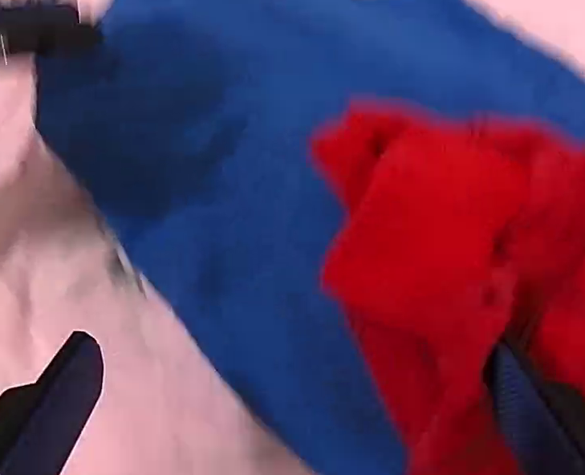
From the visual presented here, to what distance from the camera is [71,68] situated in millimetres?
258

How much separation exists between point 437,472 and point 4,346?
195mm

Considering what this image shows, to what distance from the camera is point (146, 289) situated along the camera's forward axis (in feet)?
0.662

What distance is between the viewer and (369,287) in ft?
0.437

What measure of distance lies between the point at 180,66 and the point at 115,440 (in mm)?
180

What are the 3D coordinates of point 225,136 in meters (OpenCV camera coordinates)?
(-0.029, -0.043, 0.208)

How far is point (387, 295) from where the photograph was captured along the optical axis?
130 millimetres

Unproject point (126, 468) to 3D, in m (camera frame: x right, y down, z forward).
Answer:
(-0.058, 0.083, 0.154)

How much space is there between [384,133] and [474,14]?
0.101m

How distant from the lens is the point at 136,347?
0.608ft

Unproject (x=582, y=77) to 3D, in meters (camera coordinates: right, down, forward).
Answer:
(0.119, -0.063, 0.169)

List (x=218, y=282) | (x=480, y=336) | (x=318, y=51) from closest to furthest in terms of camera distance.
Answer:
(x=480, y=336)
(x=218, y=282)
(x=318, y=51)

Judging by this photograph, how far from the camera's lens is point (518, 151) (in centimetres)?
14.1

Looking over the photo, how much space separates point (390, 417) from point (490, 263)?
0.165ft

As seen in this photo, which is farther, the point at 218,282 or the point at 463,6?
the point at 463,6

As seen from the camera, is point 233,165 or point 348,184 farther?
point 233,165

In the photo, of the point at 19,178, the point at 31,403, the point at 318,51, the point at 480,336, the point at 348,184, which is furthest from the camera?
the point at 19,178

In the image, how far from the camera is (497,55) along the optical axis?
188 mm

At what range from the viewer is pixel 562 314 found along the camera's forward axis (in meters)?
0.124

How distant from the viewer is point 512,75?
181 millimetres

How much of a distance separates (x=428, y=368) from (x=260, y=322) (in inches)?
2.30

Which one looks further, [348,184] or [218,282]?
[218,282]

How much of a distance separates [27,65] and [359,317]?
0.396 meters
